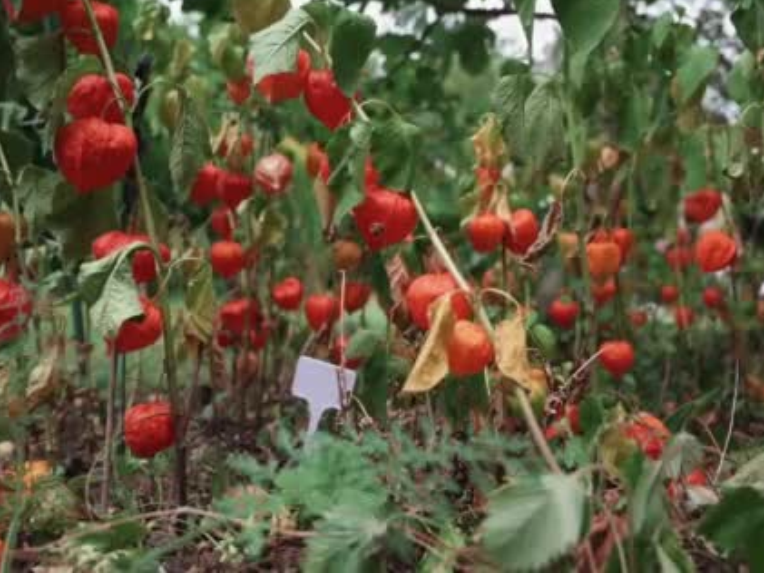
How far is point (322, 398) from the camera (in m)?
1.105
